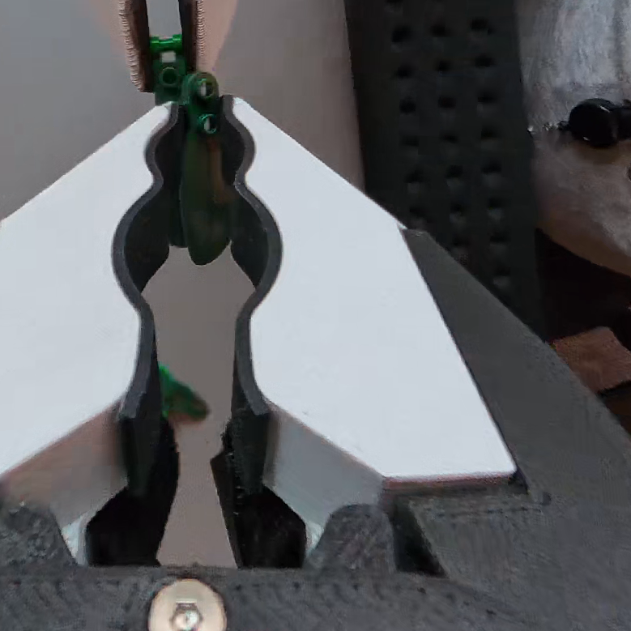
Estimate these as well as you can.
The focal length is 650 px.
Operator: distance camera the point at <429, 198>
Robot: 40.4 cm, roughly.
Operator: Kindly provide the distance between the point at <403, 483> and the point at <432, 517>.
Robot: I get 0.4 cm.
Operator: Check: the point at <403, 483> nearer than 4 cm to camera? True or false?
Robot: False.
